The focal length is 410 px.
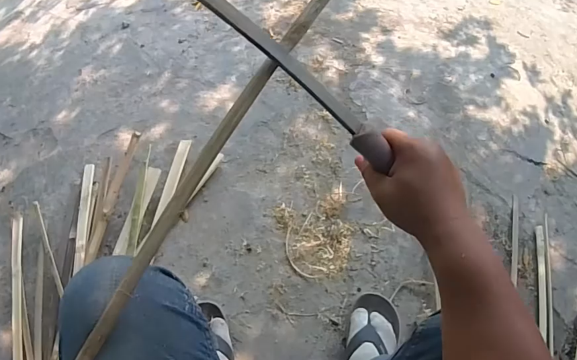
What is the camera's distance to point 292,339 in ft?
2.428

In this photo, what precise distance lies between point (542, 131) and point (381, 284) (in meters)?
0.731

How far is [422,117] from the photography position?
1.040m

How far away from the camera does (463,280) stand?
1.072ft

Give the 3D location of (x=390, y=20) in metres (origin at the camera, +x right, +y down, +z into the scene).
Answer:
(0.345, -0.542, 1.260)

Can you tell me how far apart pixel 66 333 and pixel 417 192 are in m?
0.375

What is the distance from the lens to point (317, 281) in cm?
80.1

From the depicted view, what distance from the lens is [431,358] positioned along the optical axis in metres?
0.389

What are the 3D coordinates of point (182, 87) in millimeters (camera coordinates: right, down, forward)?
(-271, -253, 1038)

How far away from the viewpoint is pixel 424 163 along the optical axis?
0.366m

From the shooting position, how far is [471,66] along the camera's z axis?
117.1cm

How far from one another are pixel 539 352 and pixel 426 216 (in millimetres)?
161

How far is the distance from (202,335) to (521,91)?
1200 millimetres

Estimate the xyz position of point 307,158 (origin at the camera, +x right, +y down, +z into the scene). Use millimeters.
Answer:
(44, -52, 959)

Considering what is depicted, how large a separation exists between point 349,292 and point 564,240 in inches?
24.17

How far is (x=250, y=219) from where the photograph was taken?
85.9 centimetres

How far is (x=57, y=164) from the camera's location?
2.940 ft

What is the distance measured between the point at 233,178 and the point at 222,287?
0.258 m
